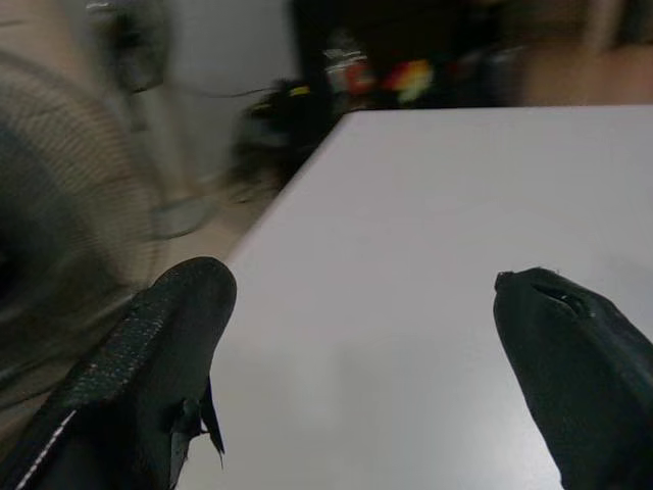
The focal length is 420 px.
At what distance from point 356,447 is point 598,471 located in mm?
164

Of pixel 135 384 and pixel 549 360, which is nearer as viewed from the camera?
pixel 135 384

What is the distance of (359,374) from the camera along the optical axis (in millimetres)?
251

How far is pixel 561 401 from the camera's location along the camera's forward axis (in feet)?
0.251

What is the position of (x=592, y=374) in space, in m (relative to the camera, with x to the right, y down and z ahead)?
(0.042, 0.021, 0.067)

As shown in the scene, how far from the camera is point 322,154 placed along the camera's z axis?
0.561 meters

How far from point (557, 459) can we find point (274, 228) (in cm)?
36.0

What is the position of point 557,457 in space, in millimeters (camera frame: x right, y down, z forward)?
(42, 39, 77)

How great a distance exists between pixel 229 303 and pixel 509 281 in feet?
0.214

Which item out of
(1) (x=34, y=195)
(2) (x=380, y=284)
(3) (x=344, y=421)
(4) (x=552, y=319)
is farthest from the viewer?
(1) (x=34, y=195)

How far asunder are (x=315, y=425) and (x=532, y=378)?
0.164 m

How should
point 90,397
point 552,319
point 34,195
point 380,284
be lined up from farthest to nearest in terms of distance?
1. point 34,195
2. point 380,284
3. point 552,319
4. point 90,397

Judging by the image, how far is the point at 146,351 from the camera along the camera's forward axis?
62mm

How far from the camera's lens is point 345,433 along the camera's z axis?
8.69 inches

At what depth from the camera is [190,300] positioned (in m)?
0.076

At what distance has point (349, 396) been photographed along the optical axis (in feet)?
0.785

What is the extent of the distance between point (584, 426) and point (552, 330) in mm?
16

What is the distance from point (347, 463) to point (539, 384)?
0.493 feet

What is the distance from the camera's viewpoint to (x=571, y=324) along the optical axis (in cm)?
7.2

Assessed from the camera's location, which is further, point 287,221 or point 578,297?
point 287,221

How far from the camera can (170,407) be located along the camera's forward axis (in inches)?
2.69

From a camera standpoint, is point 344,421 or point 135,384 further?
point 344,421

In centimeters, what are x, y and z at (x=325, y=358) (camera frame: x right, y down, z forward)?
(-0.3, 7.2, 26.5)
